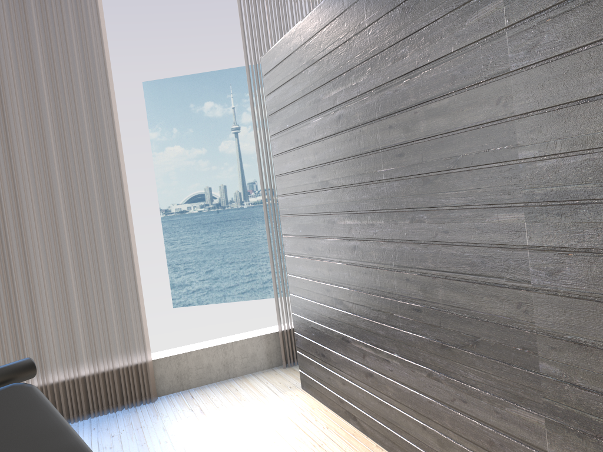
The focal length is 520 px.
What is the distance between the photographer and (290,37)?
2842 millimetres

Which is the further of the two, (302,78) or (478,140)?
(302,78)

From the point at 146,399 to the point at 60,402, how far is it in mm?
521

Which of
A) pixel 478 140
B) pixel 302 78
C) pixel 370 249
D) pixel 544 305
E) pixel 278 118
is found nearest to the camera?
pixel 544 305

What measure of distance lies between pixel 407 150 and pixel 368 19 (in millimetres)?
578

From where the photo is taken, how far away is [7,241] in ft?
10.3

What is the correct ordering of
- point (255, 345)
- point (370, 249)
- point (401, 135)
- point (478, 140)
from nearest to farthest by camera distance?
point (478, 140) < point (401, 135) < point (370, 249) < point (255, 345)

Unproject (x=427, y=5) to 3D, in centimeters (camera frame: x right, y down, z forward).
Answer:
(43, -75, 178)

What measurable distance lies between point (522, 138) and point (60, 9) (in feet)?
9.86

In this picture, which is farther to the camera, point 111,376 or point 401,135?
point 111,376

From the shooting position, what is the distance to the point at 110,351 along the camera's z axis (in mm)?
3376

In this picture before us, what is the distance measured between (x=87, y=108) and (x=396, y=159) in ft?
7.18

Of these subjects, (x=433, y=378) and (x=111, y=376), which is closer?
(x=433, y=378)

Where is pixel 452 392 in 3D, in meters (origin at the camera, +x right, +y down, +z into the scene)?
(0.56, 0.62, 1.94)

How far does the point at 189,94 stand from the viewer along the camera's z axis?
1301 inches

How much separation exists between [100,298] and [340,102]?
2.03 metres

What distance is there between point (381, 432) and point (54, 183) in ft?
7.95

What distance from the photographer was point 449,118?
1.76m

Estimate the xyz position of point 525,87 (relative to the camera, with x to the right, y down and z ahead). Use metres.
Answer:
(0.62, -0.39, 1.46)

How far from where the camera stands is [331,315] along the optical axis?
2.83m

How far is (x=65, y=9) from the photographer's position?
328 cm

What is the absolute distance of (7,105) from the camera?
124 inches

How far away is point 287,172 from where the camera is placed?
123 inches
